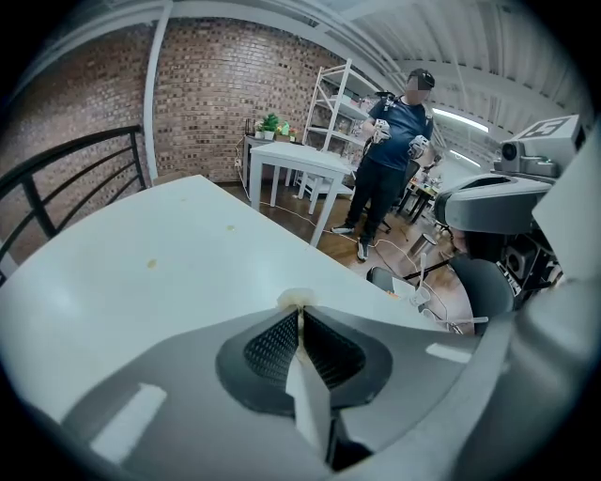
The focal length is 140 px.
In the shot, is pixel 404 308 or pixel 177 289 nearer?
pixel 177 289

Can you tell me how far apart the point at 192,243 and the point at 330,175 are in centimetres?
80.3

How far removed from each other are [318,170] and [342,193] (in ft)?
5.57

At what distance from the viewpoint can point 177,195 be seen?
212mm

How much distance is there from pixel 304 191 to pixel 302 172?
396mm

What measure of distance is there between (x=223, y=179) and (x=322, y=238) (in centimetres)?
162.0

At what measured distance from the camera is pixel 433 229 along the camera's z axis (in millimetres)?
2847

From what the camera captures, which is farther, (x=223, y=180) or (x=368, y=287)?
(x=223, y=180)

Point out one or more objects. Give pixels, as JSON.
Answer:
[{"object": "cream paper tissue", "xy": [297, 298]}]

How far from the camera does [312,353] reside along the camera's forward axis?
8.5 cm

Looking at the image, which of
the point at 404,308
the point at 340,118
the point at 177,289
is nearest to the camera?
the point at 177,289

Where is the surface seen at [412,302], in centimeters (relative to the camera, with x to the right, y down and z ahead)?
(52.9, 31.0, 55.3)

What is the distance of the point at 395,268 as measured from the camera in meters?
1.43

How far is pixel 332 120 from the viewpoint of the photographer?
1.43 meters

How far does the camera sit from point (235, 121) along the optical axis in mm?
1370

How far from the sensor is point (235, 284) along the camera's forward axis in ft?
0.40

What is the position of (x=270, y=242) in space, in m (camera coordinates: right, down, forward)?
(-0.040, 0.006, 0.174)

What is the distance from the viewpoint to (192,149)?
134.5 centimetres
